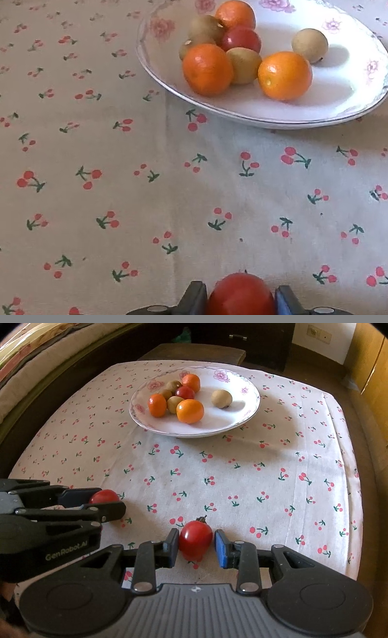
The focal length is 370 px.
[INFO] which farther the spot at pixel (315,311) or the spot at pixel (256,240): The spot at pixel (256,240).
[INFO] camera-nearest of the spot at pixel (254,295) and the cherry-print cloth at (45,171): The spot at pixel (254,295).
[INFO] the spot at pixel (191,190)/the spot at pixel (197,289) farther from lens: The spot at pixel (191,190).
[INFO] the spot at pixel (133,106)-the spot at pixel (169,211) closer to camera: The spot at pixel (169,211).
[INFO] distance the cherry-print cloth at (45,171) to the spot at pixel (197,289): 12.6 centimetres.
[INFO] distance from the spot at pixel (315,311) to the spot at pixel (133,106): 18.5 centimetres.
